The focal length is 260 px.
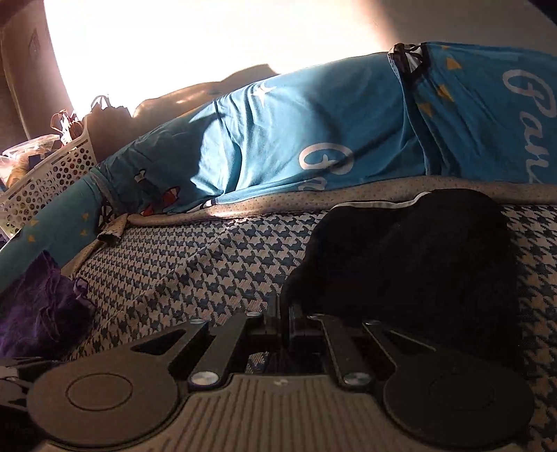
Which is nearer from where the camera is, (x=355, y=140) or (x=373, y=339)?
(x=373, y=339)

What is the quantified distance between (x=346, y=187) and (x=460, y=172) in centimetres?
14.4

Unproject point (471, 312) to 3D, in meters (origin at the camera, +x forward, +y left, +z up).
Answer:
(0.126, -0.120, -0.044)

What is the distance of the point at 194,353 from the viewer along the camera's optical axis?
0.074 metres

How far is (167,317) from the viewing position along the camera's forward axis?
25.7 cm

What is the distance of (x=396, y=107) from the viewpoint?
0.813 feet

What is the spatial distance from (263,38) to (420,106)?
0.275 metres

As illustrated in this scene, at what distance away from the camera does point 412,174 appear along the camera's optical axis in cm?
26.8

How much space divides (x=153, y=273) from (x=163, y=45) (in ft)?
1.513

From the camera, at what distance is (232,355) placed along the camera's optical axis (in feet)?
0.226

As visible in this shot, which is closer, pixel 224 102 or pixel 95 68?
pixel 224 102

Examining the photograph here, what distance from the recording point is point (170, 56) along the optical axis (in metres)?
0.400

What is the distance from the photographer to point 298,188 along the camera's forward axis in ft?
1.100

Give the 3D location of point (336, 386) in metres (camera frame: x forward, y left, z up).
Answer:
(0.054, -0.014, -0.035)

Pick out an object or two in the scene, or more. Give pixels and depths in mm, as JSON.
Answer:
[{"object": "black garment", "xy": [411, 257], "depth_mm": 178}, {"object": "blue printed sheet", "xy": [313, 132], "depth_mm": 308}]

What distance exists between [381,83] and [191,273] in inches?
12.57

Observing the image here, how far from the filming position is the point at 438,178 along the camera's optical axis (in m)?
0.245

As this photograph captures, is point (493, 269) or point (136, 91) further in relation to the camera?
point (136, 91)
